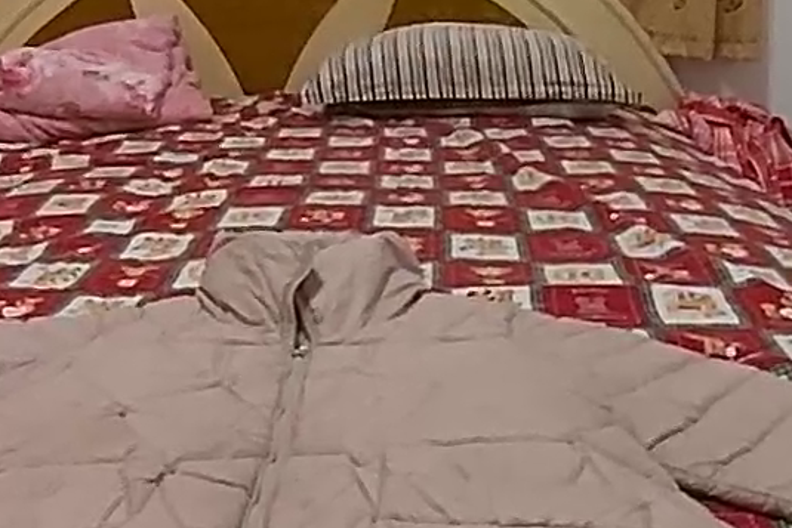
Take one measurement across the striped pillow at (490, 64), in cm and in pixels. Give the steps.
Real size ≈ 51.5 cm
Opposite edges: (322, 68), (599, 62)
Size in the image = √((599 − 322)² + (68 − 62)²) = 277 px
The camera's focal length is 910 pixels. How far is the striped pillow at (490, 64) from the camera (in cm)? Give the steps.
Distance from the camera = focal length × real size ÷ size in the image = 910 × 51.5 ÷ 277 = 169.2 cm
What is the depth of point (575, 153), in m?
1.389
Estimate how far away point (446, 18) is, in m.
1.931
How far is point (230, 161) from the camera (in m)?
1.268
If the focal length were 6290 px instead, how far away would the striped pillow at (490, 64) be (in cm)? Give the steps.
Distance from the camera = focal length × real size ÷ size in the image = 6290 × 51.5 ÷ 277 = 1169.4 cm
